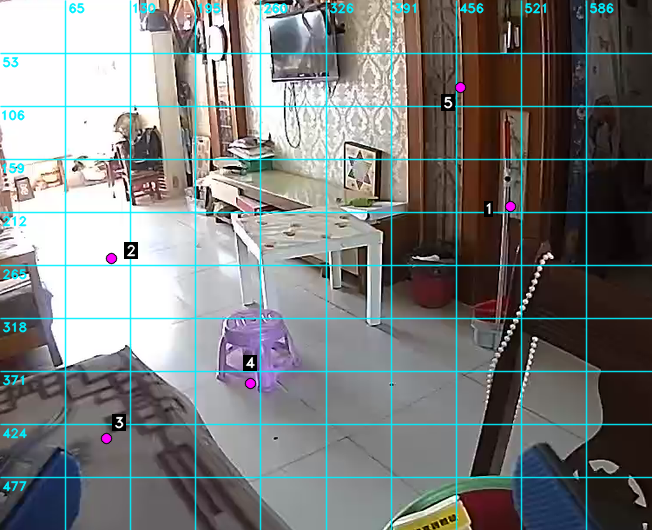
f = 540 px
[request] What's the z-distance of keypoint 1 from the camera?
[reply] 7.4 feet
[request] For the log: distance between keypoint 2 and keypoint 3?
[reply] 10.3 feet
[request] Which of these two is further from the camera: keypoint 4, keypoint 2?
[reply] keypoint 2
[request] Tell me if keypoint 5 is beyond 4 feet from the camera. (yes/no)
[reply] yes
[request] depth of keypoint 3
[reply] 1.9 feet
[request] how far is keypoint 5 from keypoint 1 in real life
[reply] 1.9 feet
